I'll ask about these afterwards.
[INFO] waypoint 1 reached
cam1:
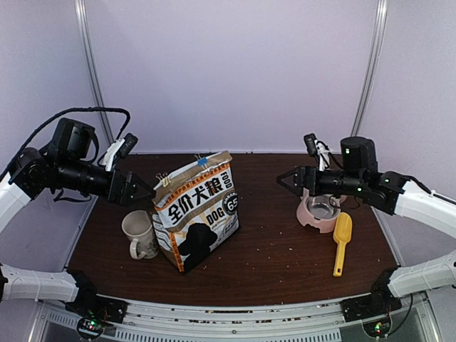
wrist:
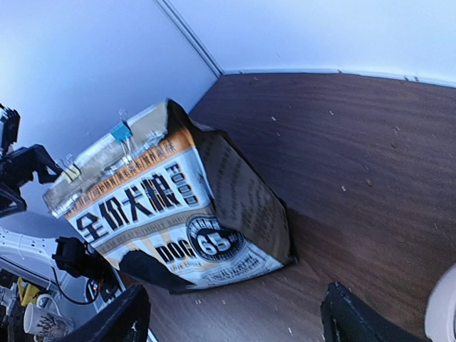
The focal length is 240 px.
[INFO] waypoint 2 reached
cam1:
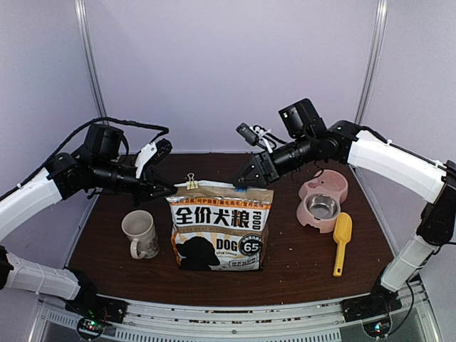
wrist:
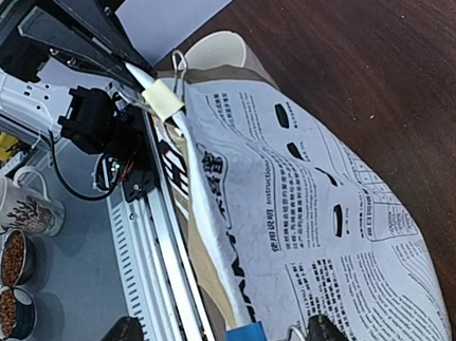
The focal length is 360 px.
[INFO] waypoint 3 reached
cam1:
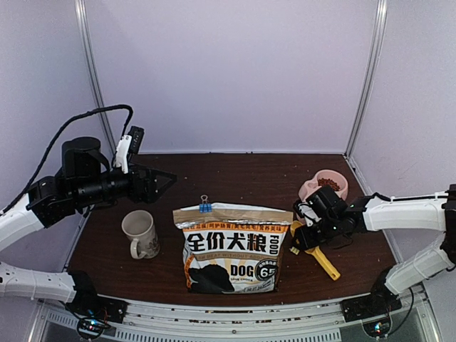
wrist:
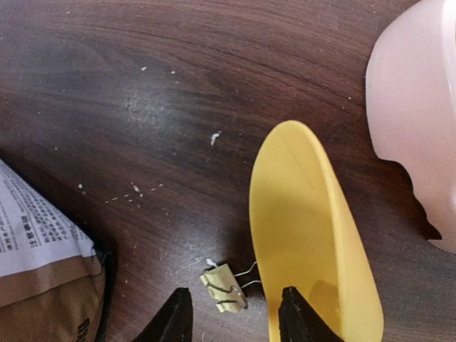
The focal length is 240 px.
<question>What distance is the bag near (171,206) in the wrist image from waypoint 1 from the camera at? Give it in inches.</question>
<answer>9.6 inches.</answer>
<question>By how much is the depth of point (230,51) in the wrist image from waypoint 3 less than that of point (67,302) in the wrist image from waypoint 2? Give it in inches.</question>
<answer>17.4 inches.</answer>
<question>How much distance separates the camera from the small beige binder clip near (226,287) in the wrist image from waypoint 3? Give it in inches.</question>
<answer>4.7 inches.</answer>
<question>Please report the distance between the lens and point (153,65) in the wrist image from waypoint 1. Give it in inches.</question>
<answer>28.9 inches.</answer>
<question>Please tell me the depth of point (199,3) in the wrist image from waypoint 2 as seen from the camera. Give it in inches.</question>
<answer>25.7 inches.</answer>
